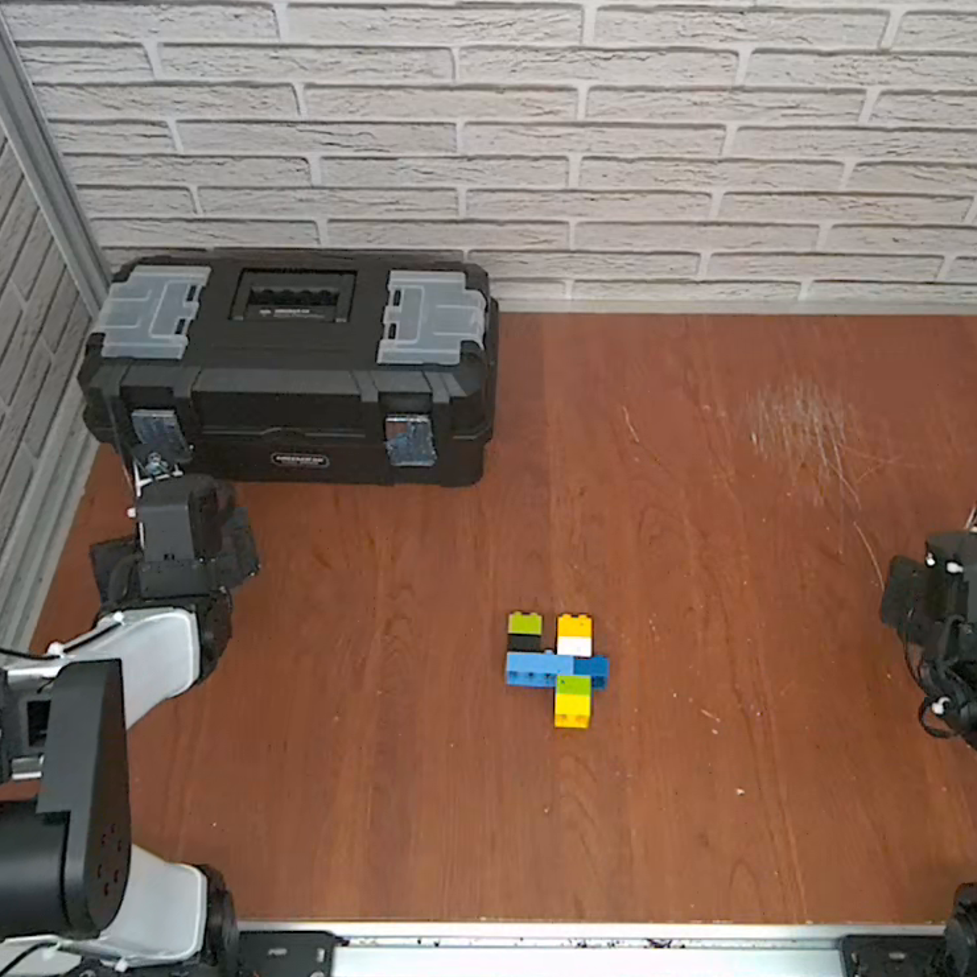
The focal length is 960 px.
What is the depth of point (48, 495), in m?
1.107
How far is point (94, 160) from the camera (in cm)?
110.2
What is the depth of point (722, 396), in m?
1.148
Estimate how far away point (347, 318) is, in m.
0.975
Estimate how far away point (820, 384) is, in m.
1.157
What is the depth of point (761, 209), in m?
1.160
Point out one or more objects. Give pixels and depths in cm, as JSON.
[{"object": "black grey toolbox", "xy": [200, 367], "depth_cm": 92.1}]
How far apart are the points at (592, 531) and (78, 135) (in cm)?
72.9
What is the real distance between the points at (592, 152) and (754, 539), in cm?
47.0
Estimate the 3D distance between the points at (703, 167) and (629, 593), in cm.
50.1
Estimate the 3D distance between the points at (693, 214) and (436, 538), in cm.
50.1
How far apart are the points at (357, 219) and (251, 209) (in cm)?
12.7
